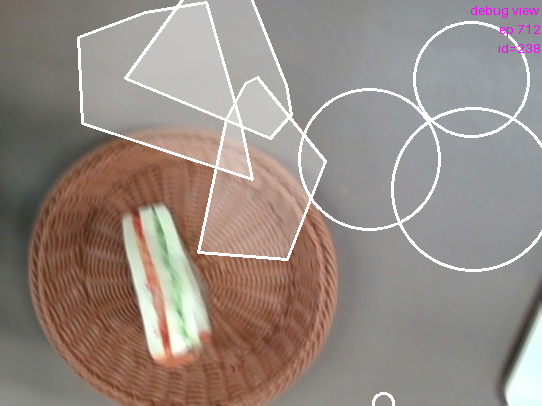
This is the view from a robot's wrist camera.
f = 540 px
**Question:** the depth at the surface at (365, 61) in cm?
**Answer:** 50.7

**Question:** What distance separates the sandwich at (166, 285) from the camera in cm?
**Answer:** 46.2

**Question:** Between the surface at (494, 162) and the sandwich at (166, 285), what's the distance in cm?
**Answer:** 32.8

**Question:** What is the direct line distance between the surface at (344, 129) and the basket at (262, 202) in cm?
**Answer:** 10.5

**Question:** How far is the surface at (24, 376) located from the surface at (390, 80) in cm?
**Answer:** 50.2

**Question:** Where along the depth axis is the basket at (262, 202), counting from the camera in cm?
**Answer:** 52.7

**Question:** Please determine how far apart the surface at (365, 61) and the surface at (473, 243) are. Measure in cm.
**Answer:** 20.8

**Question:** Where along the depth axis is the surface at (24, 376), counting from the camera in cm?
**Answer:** 57.8

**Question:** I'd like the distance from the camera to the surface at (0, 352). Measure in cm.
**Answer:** 57.2

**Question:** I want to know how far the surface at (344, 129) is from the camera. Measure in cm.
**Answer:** 52.0

